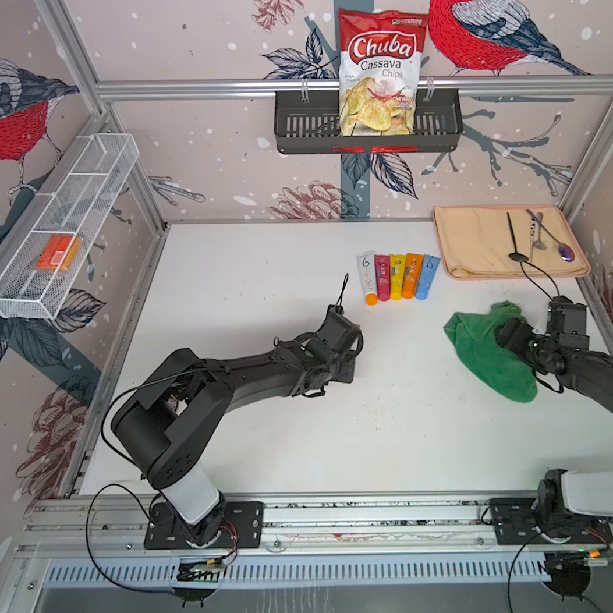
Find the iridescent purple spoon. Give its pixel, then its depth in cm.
(566, 254), 114.7 cm
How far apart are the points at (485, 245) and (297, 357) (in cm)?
71.5
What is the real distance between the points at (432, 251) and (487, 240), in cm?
15.7
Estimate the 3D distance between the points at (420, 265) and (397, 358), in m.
0.264
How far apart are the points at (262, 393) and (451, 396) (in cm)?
48.7
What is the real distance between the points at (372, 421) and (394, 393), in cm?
7.5
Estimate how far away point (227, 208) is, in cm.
125.5
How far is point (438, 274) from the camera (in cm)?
110.3
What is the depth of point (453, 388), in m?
0.906
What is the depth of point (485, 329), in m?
0.968
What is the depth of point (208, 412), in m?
0.457
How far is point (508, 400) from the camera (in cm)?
88.8
